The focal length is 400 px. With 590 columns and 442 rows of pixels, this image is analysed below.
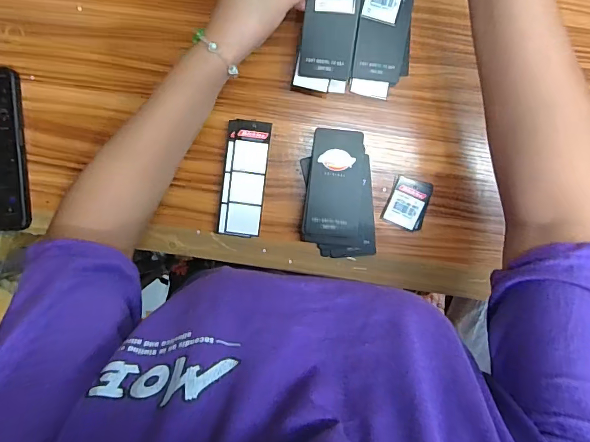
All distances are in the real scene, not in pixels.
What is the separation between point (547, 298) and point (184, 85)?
1.008 ft

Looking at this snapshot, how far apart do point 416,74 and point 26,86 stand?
0.415 metres

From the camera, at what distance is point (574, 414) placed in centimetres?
21.9

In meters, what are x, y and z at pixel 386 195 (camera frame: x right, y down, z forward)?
(0.099, -0.028, 0.432)

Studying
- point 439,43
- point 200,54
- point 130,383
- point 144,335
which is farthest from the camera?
point 439,43

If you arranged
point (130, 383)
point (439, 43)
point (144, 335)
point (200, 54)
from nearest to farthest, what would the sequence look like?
point (130, 383), point (144, 335), point (200, 54), point (439, 43)

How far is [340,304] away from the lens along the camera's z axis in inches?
12.09

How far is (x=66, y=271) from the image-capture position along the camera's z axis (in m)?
0.292

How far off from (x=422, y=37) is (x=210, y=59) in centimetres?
22.8

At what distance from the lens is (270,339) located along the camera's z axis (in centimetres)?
26.9

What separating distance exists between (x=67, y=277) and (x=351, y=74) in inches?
12.61

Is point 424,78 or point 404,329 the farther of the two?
point 424,78

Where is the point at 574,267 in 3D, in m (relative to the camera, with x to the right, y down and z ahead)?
(0.182, 0.030, 0.260)

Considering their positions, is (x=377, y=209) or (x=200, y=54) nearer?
(x=200, y=54)

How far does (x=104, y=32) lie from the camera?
1.436 ft

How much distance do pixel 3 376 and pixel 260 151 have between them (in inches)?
11.04

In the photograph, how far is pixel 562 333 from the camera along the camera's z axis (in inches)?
9.60

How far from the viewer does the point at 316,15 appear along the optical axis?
0.375 metres

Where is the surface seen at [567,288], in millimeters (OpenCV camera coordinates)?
(174, 43, 255)

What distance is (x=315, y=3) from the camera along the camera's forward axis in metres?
0.371

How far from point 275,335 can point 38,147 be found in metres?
0.361

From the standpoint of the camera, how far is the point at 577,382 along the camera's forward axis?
0.745 ft

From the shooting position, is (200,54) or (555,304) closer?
(555,304)
